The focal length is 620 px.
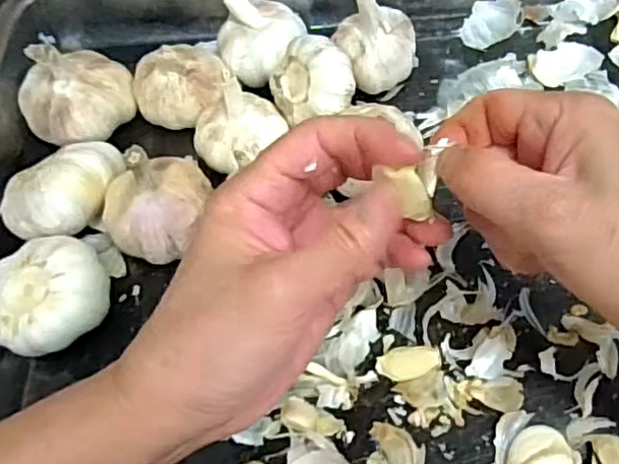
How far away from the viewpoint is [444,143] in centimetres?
23.0

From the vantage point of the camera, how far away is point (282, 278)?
0.213 meters

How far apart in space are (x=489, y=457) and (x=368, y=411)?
6.2cm

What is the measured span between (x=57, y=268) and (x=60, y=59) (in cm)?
12.7

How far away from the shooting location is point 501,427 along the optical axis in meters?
0.292

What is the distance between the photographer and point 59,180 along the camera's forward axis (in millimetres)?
356

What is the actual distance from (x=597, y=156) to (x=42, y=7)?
379 mm

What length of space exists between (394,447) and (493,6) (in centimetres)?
29.9

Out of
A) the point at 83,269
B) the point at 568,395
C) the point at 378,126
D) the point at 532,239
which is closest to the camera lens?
the point at 532,239

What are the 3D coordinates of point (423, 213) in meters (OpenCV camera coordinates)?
(0.045, -0.007, 0.239)

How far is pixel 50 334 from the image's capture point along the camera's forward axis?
13.25 inches

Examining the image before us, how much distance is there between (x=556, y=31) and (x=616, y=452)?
11.01 inches

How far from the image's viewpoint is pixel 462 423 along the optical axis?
0.302 metres

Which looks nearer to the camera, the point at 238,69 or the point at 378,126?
the point at 378,126

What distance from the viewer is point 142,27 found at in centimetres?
47.2

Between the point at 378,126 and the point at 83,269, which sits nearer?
the point at 378,126

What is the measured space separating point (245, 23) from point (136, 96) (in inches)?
3.18

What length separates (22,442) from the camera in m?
0.231

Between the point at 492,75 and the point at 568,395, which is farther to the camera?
the point at 492,75

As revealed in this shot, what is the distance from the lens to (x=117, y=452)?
230 mm

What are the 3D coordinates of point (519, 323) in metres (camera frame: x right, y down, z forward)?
(0.111, 0.048, 0.317)

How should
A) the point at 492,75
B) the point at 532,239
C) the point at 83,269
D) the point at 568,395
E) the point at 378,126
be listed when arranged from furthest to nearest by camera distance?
the point at 492,75 → the point at 83,269 → the point at 568,395 → the point at 378,126 → the point at 532,239

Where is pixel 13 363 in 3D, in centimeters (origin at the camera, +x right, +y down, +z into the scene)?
(-14.7, 6.7, 37.1)
